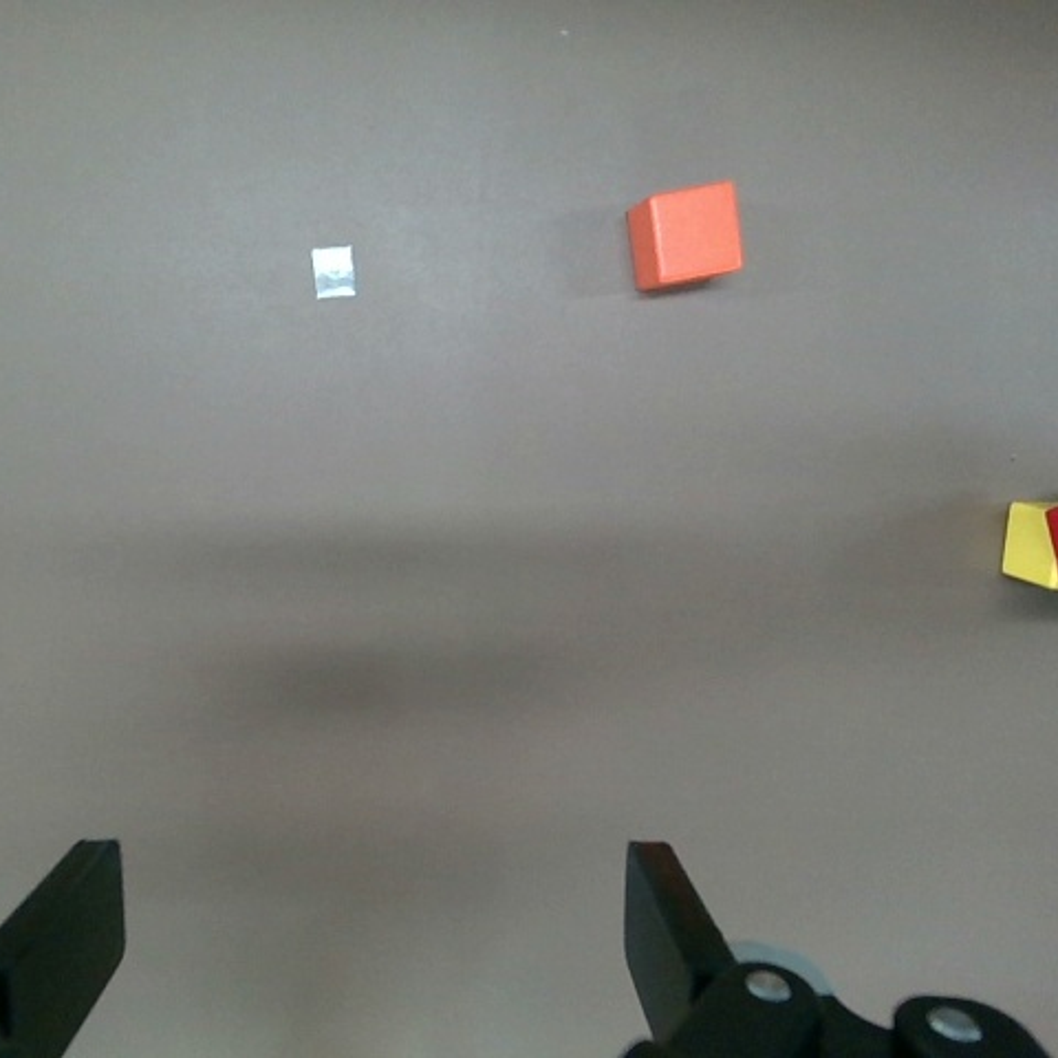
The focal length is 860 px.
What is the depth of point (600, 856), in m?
0.610
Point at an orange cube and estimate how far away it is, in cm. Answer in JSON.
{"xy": [684, 232], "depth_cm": 48.7}
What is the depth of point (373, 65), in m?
0.507
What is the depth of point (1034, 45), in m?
0.520
